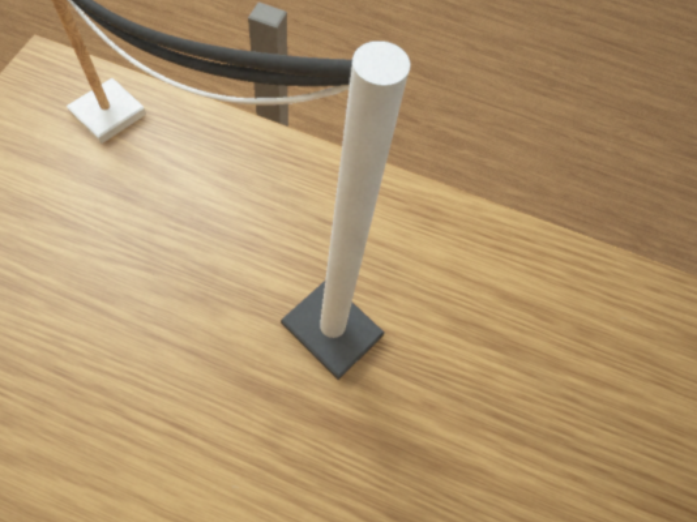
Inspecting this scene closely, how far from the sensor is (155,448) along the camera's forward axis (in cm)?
52.1

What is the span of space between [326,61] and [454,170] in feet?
5.222

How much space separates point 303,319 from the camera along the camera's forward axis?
0.571m

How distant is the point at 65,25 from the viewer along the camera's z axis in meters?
0.551

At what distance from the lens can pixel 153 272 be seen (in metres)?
0.595

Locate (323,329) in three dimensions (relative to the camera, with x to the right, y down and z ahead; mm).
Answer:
(-25, 66, 559)

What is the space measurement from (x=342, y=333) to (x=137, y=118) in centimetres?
35.4

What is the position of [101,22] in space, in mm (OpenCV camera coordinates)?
(-206, -198, 478)

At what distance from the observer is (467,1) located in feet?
7.096

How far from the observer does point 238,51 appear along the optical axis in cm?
34.5

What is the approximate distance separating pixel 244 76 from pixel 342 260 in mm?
139

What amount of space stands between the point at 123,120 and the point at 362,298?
0.342 m

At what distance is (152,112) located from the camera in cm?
68.3

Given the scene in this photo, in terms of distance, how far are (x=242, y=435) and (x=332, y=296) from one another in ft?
0.548

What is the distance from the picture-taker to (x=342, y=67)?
0.902 feet

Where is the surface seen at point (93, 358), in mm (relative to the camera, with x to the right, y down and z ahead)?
(-246, 94, 551)

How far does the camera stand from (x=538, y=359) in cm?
59.0

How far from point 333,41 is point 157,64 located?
603mm
